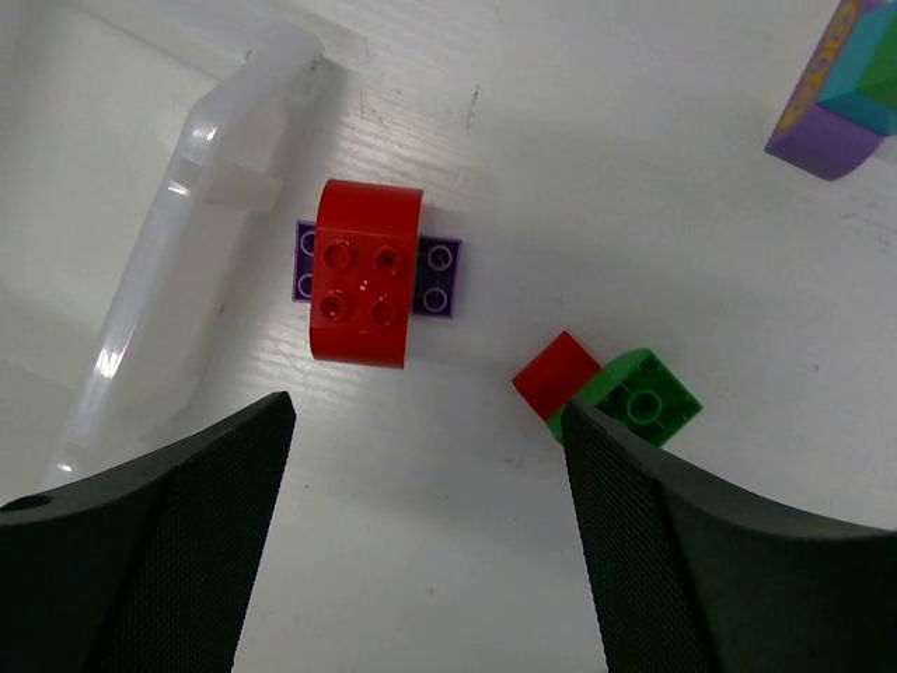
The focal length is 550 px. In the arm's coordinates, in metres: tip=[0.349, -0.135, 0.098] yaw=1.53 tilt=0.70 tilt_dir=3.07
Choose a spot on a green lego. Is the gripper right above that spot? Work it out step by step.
Green lego: pixel (637, 391)
Going straight down, the gripper lands at: (430, 344)
Offset right in the image ≈ 0.076 m
Offset up in the image ≈ -0.010 m
Image right, in the arm's axes = (cos(yaw), sin(yaw)) = (cos(1.53), sin(1.53)) = (0.041, 0.999)
Image up, in the arm's axes = (-sin(yaw), cos(yaw)) = (-0.999, 0.041)
Move = offset right · image right + offset up · image up = 0.076 · (0.041, 0.999) + (-0.010) · (-0.999, 0.041) = (0.013, 0.076) m
New position = tip + move = (0.349, -0.135) + (0.013, 0.076) = (0.362, -0.059) m
Distance to move = √(0.013² + 0.076²) = 0.077 m
Lined up (within 0.02 m)? 0.077 ≥ 0.02, so no
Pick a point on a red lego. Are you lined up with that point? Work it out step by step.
Red lego: pixel (366, 234)
Going straight down, the gripper lands at: (430, 344)
Offset right in the image ≈ -0.019 m
Offset up in the image ≈ 0.045 m
Image right, in the arm's axes = (cos(yaw), sin(yaw)) = (cos(1.53), sin(1.53)) = (0.041, 0.999)
Image up, in the arm's axes = (-sin(yaw), cos(yaw)) = (-0.999, 0.041)
Move = offset right · image right + offset up · image up = -0.019 · (0.041, 0.999) + 0.045 · (-0.999, 0.041) = (-0.046, -0.017) m
New position = tip + move = (0.349, -0.135) + (-0.046, -0.017) = (0.303, -0.152) m
Distance to move = √((-0.046)² + (-0.017)²) = 0.049 m
Lined up (within 0.02 m)? 0.049 ≥ 0.02, so no
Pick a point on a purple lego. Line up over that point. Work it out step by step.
Purple lego: pixel (437, 253)
Going straight down, the gripper lands at: (430, 344)
Offset right in the image ≈ 0.003 m
Offset up in the image ≈ 0.039 m
Image right, in the arm's axes = (cos(yaw), sin(yaw)) = (cos(1.53), sin(1.53)) = (0.041, 0.999)
Image up, in the arm's axes = (-sin(yaw), cos(yaw)) = (-0.999, 0.041)
Move = offset right · image right + offset up · image up = 0.003 · (0.041, 0.999) + 0.039 · (-0.999, 0.041) = (-0.039, 0.005) m
New position = tip + move = (0.349, -0.135) + (-0.039, 0.005) = (0.310, -0.130) m
Distance to move = √((-0.039)² + 0.005²) = 0.039 m
Lined up before moving (within 0.02 m)? 0.039 ≥ 0.02, so no
